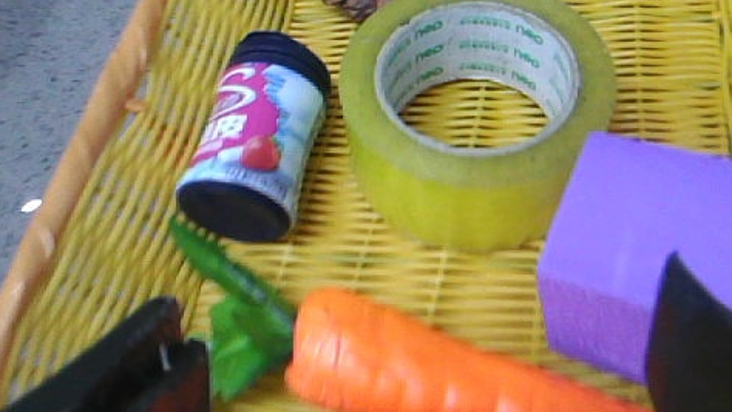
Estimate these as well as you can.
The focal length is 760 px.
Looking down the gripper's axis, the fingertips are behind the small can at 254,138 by 18 centimetres.
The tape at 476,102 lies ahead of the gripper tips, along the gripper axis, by 25 centimetres.
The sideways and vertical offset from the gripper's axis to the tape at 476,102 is 3 centimetres right and 4 centimetres down.
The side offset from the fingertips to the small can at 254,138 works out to 6 centimetres left.
